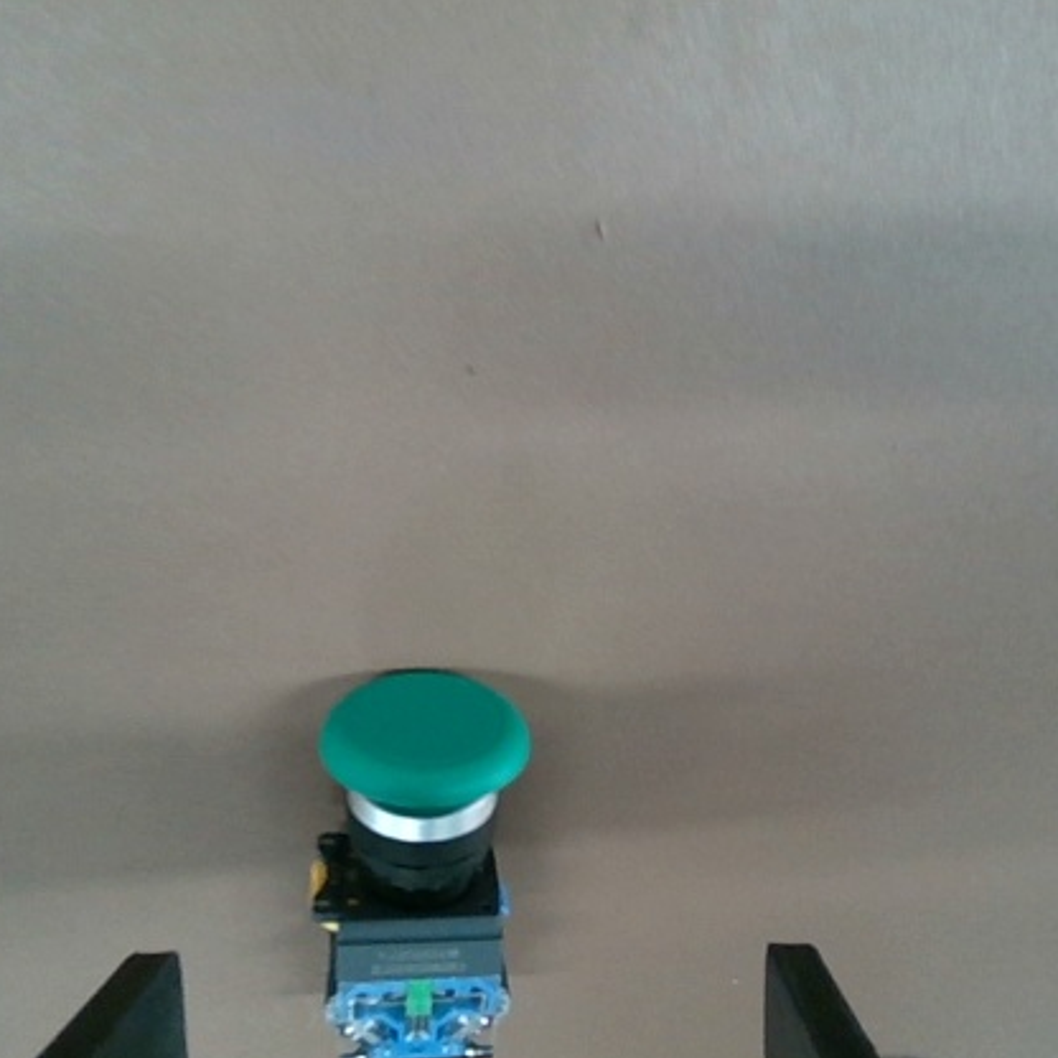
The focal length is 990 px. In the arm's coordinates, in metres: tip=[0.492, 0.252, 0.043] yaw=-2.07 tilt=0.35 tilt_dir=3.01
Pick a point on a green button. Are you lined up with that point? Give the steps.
Green button: at (423, 741)
Going straight down, the gripper lands at: (468, 866)
Error right in the image ≈ -0.006 m
Error up in the image ≈ 0.026 m
Image right, in the arm's axes = (cos(yaw), sin(yaw)) = (cos(-2.07), sin(-2.07)) = (-0.479, -0.878)
Image up, in the arm's axes = (-sin(yaw), cos(yaw)) = (0.878, -0.479)
Move = error right * image right + error up * image up = -0.006 * (-0.479, -0.878) + 0.026 * (0.878, -0.479) = (0.026, -0.007) m
New position = tip + move = (0.492, 0.252) + (0.026, -0.007) = (0.518, 0.245) m
Length of the move = sqrt(0.026^2 + (-0.007)^2) = 0.027 m
Lined up (within 0.02 m)? 0.027 >= 0.02, so no
